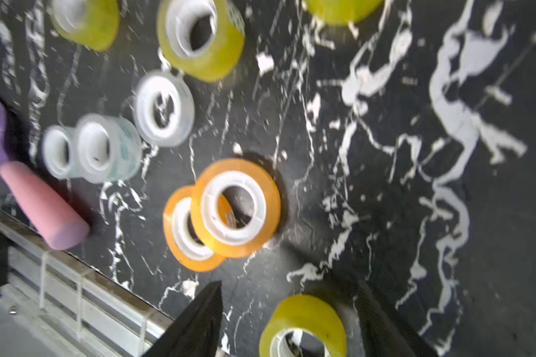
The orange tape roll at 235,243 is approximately 5.4 cm in width.
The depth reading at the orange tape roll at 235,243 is 12.3 cm.
